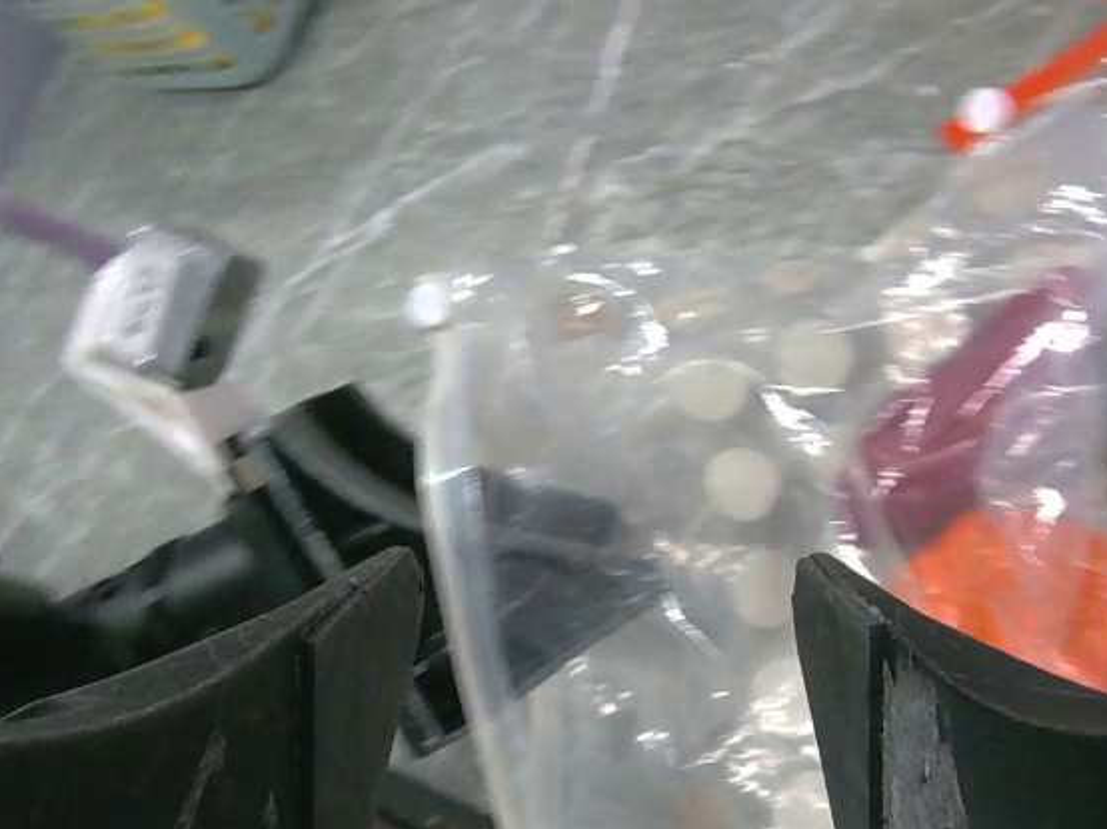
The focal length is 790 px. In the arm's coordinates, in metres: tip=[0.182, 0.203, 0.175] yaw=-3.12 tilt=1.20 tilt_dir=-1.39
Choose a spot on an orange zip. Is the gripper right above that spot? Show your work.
Orange zip: pixel (1028, 90)
Where the gripper would land: (795, 635)
Gap right in the picture ≈ 0.104 m
Gap up in the picture ≈ 0.201 m
Picture right, in the arm's axes = (cos(yaw), sin(yaw)) = (cos(-3.12), sin(-3.12)) = (-1.000, -0.022)
Picture up, in the arm's axes = (-sin(yaw), cos(yaw)) = (0.022, -1.000)
Move = gap right × picture right + gap up × picture up = 0.104 × (-1.000, -0.022) + 0.201 × (0.022, -1.000) = (-0.100, -0.203) m
Goal = tip + move = (0.182, 0.203) + (-0.100, -0.203) = (0.082, 0.000) m
Distance to move = √((-0.100)² + (-0.203)²) = 0.226 m
Lined up (within 0.02 m)? 0.226 ≥ 0.02, so no
